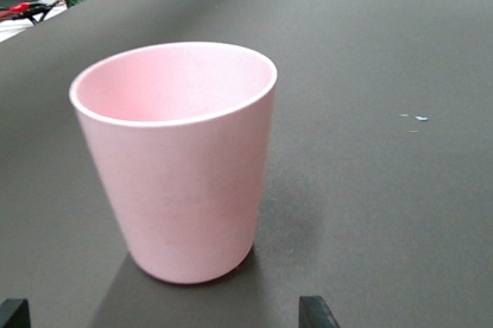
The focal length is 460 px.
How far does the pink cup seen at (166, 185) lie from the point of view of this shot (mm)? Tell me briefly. Approximately 155 millimeters.
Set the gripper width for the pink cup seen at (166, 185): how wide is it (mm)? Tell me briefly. I'd put it at 64 millimeters.
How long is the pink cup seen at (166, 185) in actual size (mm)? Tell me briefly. 98 millimeters, roughly.
